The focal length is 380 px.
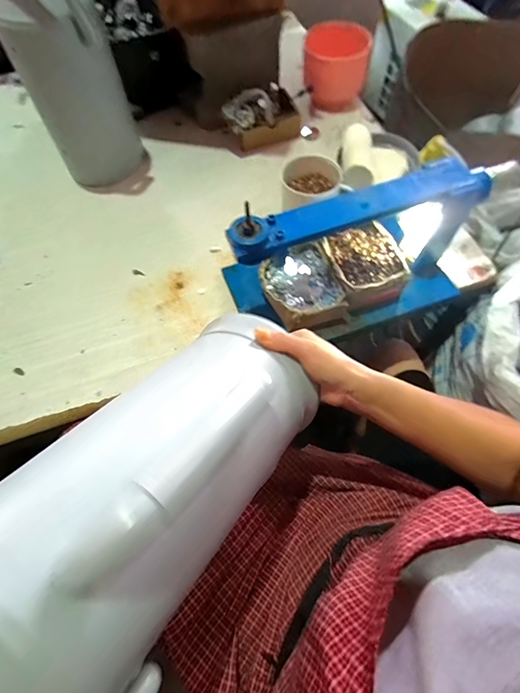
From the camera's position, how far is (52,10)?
0.55m

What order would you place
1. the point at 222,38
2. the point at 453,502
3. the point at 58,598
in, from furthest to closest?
the point at 222,38
the point at 453,502
the point at 58,598

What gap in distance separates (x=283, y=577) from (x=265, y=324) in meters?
0.32

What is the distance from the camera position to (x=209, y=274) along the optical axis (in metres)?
0.69

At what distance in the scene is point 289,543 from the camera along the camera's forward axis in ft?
1.71

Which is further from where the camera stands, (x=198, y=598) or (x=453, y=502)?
(x=198, y=598)

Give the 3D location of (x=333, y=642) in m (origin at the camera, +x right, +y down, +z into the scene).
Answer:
(0.053, 0.214, 0.277)

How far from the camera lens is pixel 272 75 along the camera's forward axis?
842 millimetres

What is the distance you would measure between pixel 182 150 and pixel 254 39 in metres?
0.26

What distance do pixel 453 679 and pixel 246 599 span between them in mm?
338

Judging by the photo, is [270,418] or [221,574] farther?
[221,574]

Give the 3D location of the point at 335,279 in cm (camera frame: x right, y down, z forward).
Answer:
(12.0, -10.6, 60.7)

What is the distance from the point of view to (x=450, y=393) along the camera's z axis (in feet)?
2.33

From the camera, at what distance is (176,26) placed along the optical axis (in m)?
0.73

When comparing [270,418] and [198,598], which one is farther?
[198,598]

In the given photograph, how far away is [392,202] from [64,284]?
56.9 centimetres

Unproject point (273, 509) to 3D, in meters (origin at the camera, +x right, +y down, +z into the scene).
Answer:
(0.020, 0.237, 0.557)

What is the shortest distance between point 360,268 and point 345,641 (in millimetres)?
486

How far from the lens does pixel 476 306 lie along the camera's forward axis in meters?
0.73

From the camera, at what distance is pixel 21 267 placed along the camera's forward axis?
0.72 m

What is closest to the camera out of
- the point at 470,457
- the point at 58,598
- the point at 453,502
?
the point at 58,598

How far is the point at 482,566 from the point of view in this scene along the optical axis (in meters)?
0.26

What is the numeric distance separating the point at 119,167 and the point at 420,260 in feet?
2.09
